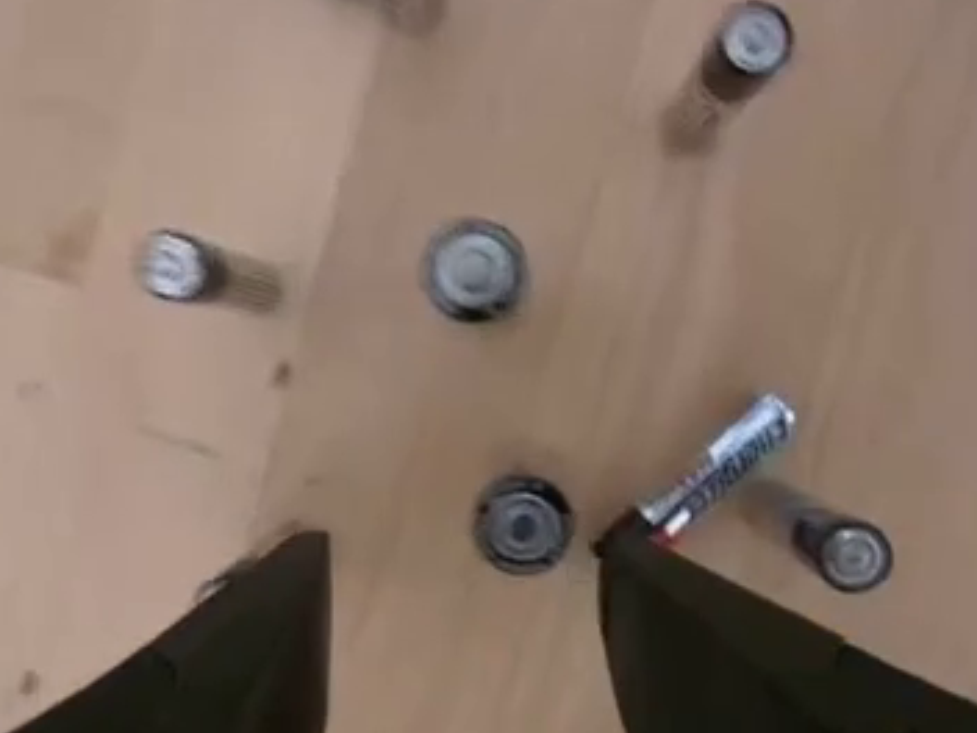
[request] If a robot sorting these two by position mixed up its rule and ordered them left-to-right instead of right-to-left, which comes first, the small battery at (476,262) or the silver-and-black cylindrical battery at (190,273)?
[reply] the silver-and-black cylindrical battery
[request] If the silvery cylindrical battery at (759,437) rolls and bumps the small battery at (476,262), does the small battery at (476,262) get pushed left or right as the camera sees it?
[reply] left
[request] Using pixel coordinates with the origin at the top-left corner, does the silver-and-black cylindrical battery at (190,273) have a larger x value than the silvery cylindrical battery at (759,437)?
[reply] no
